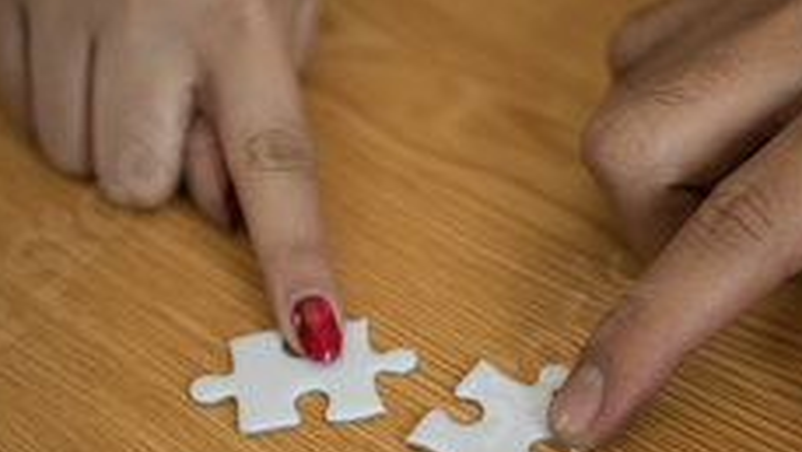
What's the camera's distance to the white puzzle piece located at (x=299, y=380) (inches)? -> roughly 13 in
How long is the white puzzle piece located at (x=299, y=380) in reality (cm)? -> roughly 4 cm
